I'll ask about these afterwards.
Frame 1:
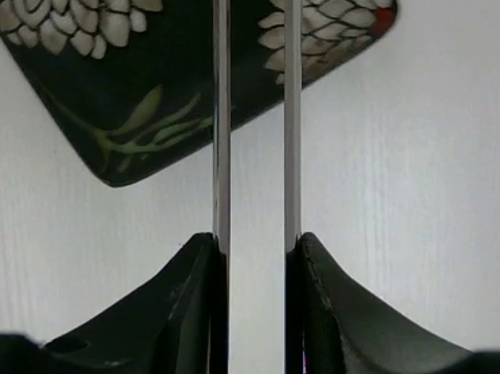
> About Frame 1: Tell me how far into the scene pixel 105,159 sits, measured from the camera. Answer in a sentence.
The estimated depth of pixel 105,159 from the camera is 0.277 m.
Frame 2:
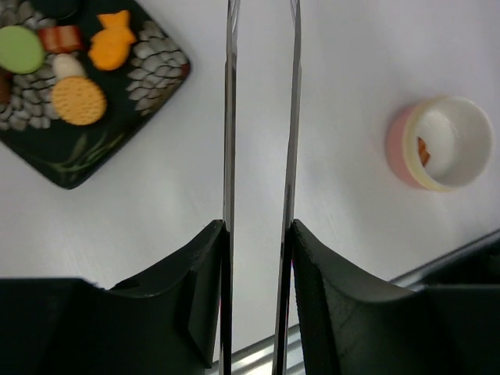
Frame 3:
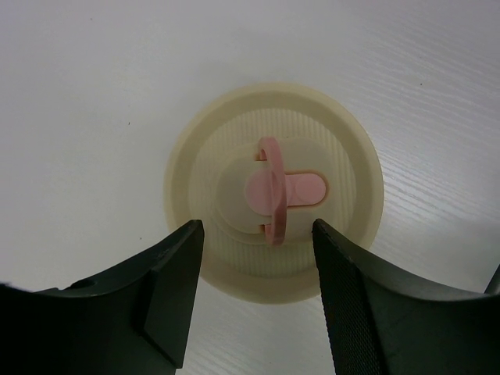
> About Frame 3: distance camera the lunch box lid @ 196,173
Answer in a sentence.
The estimated depth of the lunch box lid @ 196,173 from the camera is 0.165 m.
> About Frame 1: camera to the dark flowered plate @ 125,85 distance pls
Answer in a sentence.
Along the camera's viewing axis, the dark flowered plate @ 125,85 is 0.288 m out.
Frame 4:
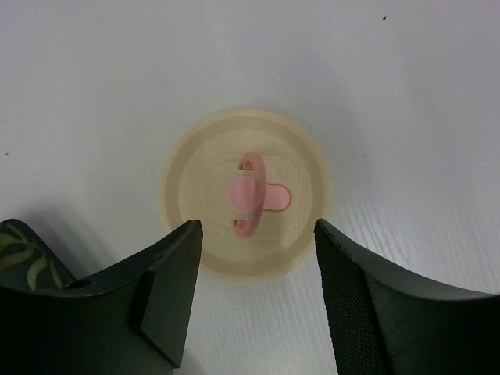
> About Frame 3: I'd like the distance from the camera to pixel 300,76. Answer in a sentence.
By my estimate, pixel 300,76 is 0.218 m from the camera.
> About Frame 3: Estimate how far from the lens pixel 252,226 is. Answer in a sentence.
From the lens, pixel 252,226 is about 0.157 m away.
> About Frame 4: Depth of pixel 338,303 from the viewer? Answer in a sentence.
The camera sees pixel 338,303 at a depth of 0.107 m.
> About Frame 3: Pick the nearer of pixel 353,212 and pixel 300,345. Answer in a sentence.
Of the two, pixel 353,212 and pixel 300,345, the one nearest the camera is pixel 353,212.
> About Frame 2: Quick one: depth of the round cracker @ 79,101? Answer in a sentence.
The estimated depth of the round cracker @ 79,101 from the camera is 0.302 m.
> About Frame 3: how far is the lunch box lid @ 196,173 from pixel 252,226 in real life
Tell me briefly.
Straight-line distance, pixel 252,226 to the lunch box lid @ 196,173: 0.042 m.
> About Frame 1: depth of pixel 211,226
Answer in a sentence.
The z-distance from the camera to pixel 211,226 is 0.315 m.
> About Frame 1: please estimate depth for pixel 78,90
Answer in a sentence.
The distance from the camera to pixel 78,90 is 0.280 m.
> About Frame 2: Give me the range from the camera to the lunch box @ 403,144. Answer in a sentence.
The estimated depth of the lunch box @ 403,144 from the camera is 0.357 m.
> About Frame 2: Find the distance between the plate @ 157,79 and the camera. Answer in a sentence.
By my estimate, the plate @ 157,79 is 0.326 m from the camera.
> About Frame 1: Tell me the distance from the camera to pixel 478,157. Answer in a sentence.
The image puts pixel 478,157 at a depth of 0.323 m.
